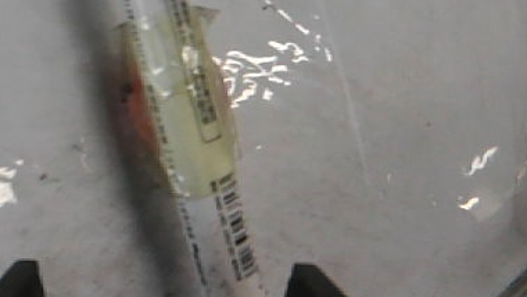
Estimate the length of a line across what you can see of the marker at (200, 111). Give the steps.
Physical span ≈ 1.8 cm
Edges: (152, 125), (228, 104)
Span in pixels = √((228 − 152)² + (125 − 104)²) = 79 px
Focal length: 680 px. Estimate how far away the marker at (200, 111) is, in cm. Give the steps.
Depth = focal length × physical span / span in pixels = 680 × 1.8 / 79 = 15.5 cm
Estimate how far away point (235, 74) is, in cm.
19.4
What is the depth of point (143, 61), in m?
0.153
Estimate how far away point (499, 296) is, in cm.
25.4
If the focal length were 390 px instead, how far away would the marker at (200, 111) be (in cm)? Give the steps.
Depth = focal length × physical span / span in pixels = 390 × 1.8 / 79 = 8.9 cm
